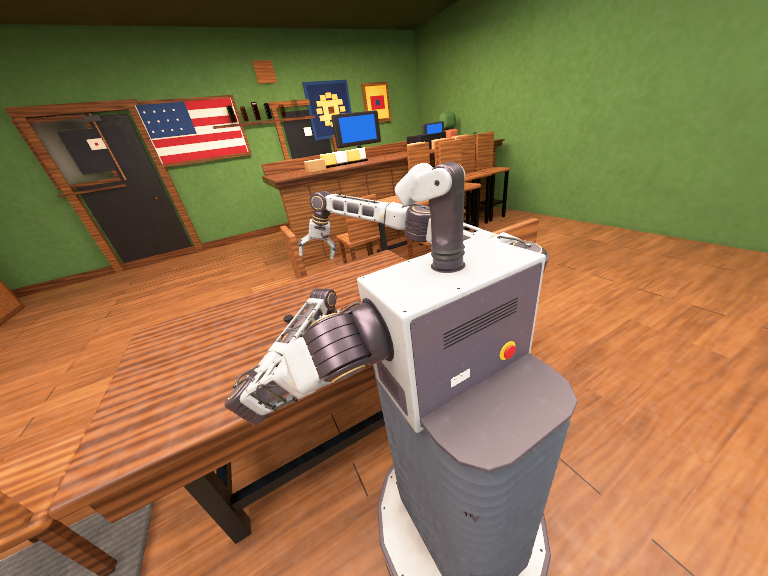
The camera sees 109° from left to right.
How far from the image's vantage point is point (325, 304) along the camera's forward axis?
0.972 meters

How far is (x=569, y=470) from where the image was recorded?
4.281 feet

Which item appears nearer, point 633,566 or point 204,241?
point 633,566

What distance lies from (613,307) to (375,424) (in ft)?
7.252

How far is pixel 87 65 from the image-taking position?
3.883 meters

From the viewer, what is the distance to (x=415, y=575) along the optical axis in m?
0.878

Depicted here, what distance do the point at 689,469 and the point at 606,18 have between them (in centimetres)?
449.9

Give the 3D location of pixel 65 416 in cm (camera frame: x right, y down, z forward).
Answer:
(-232.4, 93.8, 202.0)

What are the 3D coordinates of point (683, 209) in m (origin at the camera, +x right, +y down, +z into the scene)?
(3.389, -0.888, 3.132)

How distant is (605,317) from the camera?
2203mm

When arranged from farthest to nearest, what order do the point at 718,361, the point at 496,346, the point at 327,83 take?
the point at 327,83, the point at 718,361, the point at 496,346

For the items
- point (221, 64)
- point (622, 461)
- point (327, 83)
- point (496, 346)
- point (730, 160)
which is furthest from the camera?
point (327, 83)

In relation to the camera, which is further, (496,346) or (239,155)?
(239,155)

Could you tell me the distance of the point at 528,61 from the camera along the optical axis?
402.6cm

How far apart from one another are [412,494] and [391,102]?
6974 mm

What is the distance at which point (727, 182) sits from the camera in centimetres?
279.2

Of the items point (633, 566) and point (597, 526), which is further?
point (597, 526)

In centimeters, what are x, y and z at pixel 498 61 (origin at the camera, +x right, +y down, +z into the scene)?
(182.3, -360.6, 440.7)

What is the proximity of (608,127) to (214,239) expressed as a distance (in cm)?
650.8

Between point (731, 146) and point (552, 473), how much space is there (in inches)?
160.36

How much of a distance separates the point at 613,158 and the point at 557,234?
1103mm

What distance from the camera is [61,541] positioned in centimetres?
101.8

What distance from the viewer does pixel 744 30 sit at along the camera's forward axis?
7.971 ft
